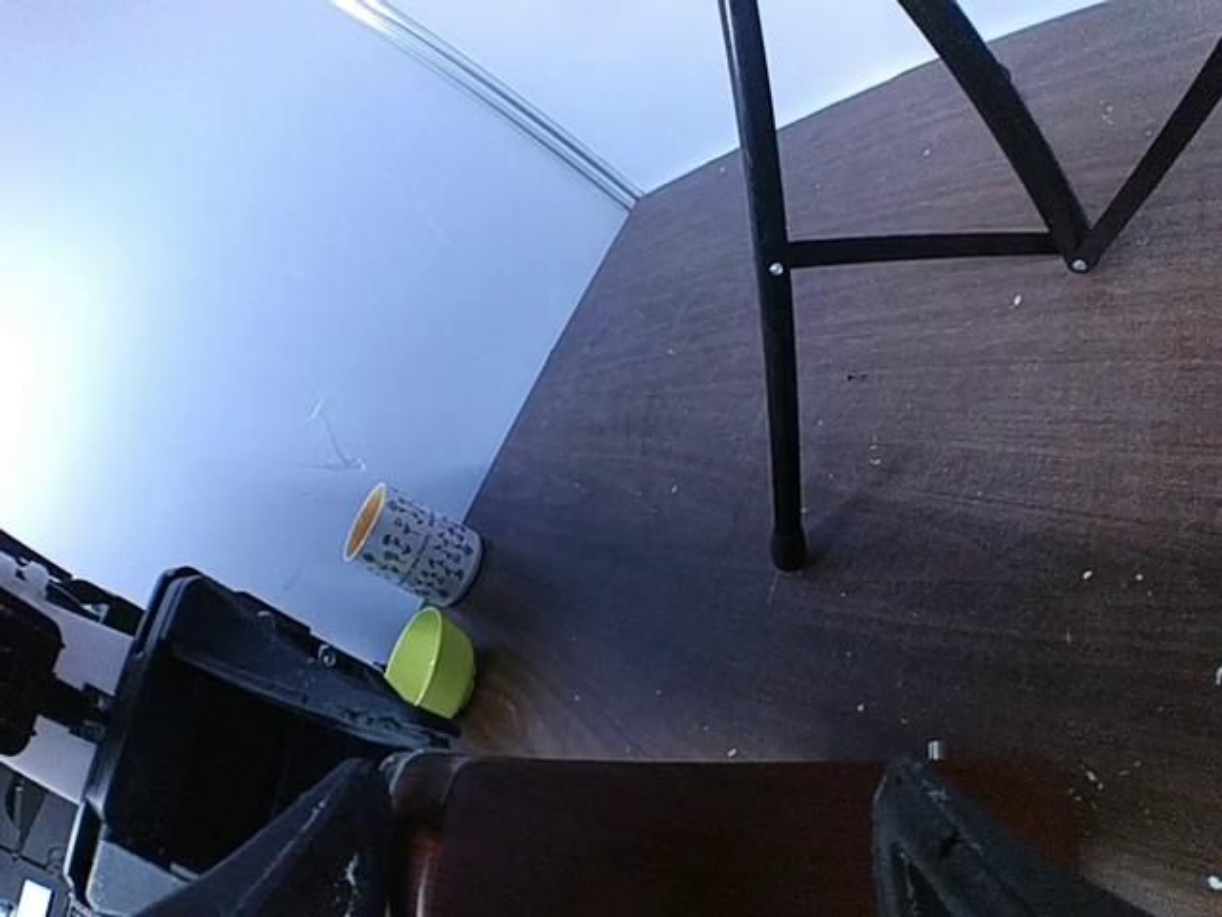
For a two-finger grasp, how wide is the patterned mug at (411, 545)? About 3.2 inches.
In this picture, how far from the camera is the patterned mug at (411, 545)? About 23.3 inches.
